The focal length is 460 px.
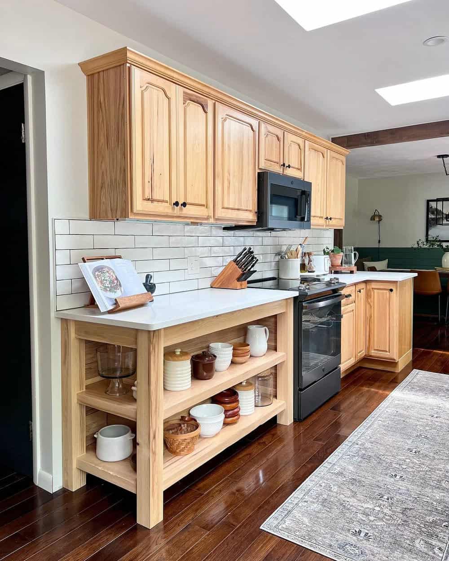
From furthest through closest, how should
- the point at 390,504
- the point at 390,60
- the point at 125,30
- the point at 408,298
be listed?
the point at 408,298, the point at 390,60, the point at 125,30, the point at 390,504

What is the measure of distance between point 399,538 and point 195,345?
1483mm

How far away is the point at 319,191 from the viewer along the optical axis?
4.34 metres

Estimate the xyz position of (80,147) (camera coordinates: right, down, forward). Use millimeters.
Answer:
(-764, -708, 2428)

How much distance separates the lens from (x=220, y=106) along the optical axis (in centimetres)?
292

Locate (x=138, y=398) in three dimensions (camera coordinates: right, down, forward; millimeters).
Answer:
(-379, 524, 2027)

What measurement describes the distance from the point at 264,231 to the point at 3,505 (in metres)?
2.81

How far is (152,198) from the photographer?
7.93ft

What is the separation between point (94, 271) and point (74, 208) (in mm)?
385

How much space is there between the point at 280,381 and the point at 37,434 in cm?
157

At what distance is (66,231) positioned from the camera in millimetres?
2344

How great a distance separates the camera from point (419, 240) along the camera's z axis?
27.3 feet

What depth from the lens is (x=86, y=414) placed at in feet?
8.00

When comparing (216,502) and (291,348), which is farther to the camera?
(291,348)

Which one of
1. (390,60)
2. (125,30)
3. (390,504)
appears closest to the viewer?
(390,504)

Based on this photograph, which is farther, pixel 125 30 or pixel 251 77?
pixel 251 77

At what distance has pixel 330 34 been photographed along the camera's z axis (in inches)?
106

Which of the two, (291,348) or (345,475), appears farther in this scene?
(291,348)

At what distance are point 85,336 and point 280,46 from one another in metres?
2.12

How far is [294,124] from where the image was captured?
182 inches

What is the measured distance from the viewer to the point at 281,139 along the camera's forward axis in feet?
11.9

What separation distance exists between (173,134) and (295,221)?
1.52 metres

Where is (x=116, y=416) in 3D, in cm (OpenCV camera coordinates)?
(-61, 76, 256)
